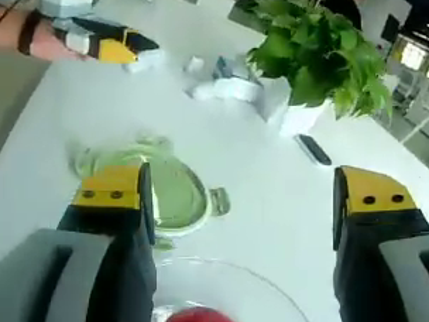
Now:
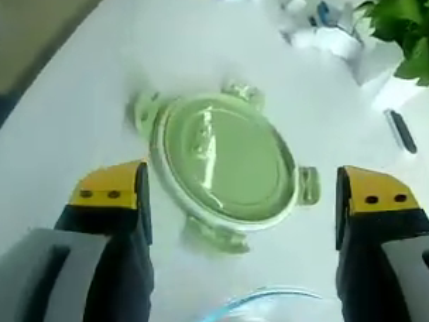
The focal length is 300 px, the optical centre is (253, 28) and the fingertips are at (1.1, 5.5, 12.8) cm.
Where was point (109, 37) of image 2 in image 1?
[48, 113]
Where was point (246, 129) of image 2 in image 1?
[159, 166]
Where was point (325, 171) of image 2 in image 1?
[233, 189]
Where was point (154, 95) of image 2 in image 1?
[86, 150]
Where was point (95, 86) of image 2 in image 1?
[44, 149]
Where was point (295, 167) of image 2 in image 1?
[205, 189]
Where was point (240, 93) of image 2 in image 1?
[152, 142]
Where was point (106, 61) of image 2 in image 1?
[48, 131]
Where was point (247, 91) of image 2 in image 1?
[156, 139]
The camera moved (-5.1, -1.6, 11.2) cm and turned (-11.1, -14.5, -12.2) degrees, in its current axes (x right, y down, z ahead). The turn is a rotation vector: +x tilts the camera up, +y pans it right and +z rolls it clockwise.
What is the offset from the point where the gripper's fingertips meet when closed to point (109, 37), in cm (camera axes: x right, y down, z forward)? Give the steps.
Same point in image 1: (48, 113)
Lens distortion: too large to triangulate
Estimated depth ≈ 30.8 cm
Right of the camera ≈ -16.1 cm
Down from the camera ≈ 1.0 cm
From the fingertips = (right, down, depth) - fingertips = (-16.1, 1.0, 30.8) - (1.1, 5.5, 12.8) = (-17.2, -4.5, 18.0) cm
Between the fingers? no
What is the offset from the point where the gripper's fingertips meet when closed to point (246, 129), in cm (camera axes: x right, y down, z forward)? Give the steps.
Same point in image 1: (159, 166)
Lens distortion: too large to triangulate
Estimated depth ≈ 32.0 cm
Right of the camera ≈ -0.8 cm
Down from the camera ≈ 11.2 cm
From the fingertips = (right, down, depth) - fingertips = (-0.8, 11.2, 32.0) - (1.1, 5.5, 12.8) = (-1.9, 5.7, 19.2) cm
Between the fingers? no
